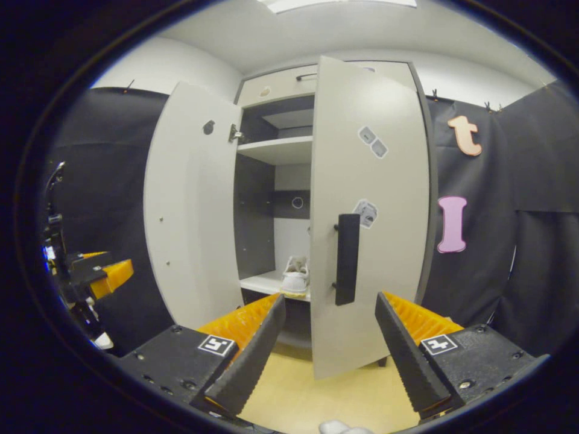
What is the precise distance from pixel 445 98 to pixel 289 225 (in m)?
1.15

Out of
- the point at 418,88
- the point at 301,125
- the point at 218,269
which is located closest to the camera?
the point at 418,88

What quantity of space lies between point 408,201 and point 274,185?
22.90 inches

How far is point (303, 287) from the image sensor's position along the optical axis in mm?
453

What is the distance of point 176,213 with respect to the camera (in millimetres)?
367

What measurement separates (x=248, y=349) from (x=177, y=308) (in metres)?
0.40

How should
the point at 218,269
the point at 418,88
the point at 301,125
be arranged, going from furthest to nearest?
1. the point at 301,125
2. the point at 218,269
3. the point at 418,88

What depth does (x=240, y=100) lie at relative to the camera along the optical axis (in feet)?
1.57

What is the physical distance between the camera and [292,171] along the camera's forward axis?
780mm

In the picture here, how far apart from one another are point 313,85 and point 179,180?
1.342 feet

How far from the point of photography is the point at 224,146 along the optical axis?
46.9 centimetres

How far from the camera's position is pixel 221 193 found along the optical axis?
0.50 metres

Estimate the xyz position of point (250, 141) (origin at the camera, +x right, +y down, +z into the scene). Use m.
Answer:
(-0.131, -0.266, 0.558)

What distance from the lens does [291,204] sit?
79.5 centimetres

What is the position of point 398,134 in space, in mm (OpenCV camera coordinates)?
(196, -182, 291)

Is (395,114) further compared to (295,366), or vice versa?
(295,366)

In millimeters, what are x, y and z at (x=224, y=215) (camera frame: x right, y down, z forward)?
(-183, -5, 516)

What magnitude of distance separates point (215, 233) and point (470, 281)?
1.16 metres

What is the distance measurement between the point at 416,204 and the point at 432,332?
30.8 cm

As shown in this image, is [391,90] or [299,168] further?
[299,168]

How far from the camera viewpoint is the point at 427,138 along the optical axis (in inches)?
11.24

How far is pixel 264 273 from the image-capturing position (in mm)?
730
